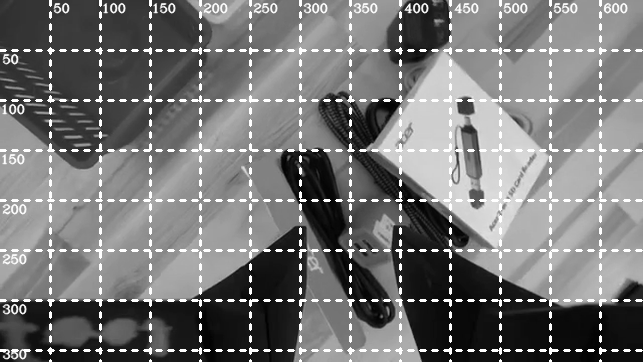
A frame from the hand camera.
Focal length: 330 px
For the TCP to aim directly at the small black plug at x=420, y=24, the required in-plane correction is 5 centimetres right and 8 centimetres up.
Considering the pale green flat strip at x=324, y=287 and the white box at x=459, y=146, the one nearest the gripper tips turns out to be the pale green flat strip.
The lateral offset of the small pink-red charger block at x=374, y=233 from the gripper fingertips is 2 centimetres right.
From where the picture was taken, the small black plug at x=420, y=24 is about 22 centimetres away.
